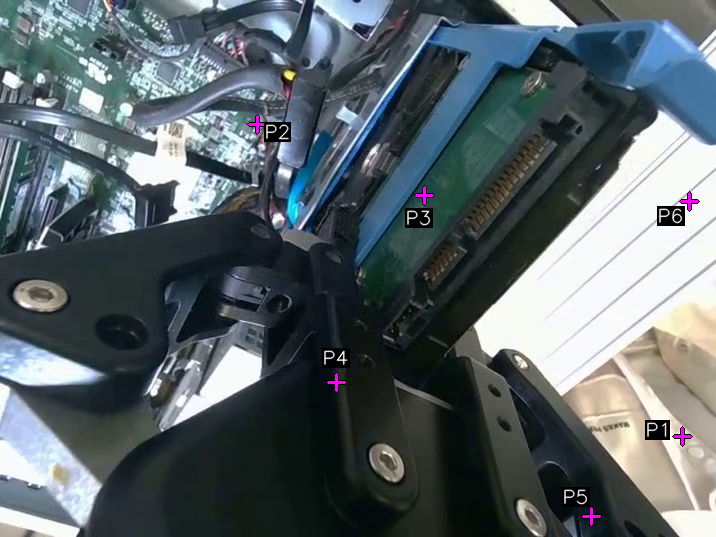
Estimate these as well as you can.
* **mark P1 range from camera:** 53.8cm.
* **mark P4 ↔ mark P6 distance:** 40.2cm.
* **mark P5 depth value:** 8.2cm.
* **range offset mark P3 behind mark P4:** 4.4cm.
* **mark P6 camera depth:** 35.8cm.
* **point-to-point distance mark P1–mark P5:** 60.1cm.
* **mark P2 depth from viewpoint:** 30.4cm.
